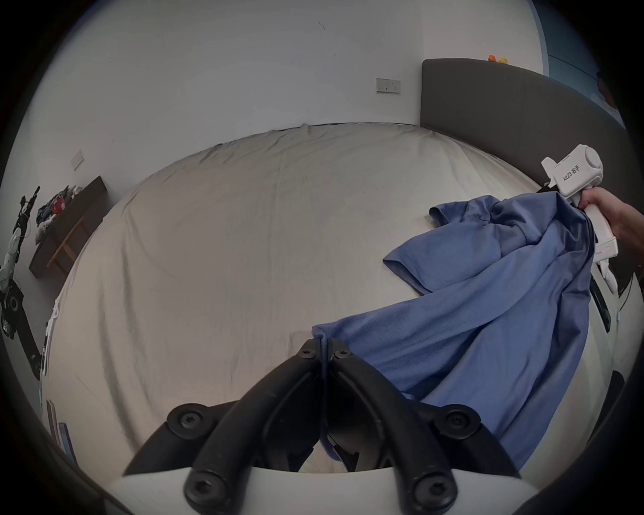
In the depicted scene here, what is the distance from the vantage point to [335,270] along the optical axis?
21.6 centimetres

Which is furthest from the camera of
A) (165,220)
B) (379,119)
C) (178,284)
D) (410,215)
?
(379,119)

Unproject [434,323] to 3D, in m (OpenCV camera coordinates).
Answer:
(0.095, 0.055, 0.138)

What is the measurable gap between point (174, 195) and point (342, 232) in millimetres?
533

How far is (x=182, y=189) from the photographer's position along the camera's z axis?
46.7 centimetres

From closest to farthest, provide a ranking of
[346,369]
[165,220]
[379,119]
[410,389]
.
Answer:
1. [346,369]
2. [410,389]
3. [165,220]
4. [379,119]

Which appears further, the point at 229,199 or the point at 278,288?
the point at 229,199

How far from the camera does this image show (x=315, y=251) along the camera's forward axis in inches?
9.39

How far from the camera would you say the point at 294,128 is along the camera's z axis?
0.873 metres

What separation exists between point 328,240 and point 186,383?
23.6 centimetres

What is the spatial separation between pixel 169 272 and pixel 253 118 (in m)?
0.990

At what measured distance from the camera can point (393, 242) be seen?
9.40 inches

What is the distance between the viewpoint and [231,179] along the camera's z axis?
444 millimetres

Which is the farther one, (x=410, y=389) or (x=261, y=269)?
(x=261, y=269)

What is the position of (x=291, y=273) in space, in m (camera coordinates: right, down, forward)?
(-0.036, 0.017, 0.218)

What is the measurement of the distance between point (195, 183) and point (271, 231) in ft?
1.400

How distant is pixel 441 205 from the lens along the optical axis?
0.254m

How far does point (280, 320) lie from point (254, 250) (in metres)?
0.112

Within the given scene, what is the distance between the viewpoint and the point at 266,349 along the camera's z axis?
0.519 ft

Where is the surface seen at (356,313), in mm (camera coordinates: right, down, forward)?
(33, 54, 178)

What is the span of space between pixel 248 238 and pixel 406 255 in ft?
0.709

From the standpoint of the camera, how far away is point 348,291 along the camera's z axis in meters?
0.196
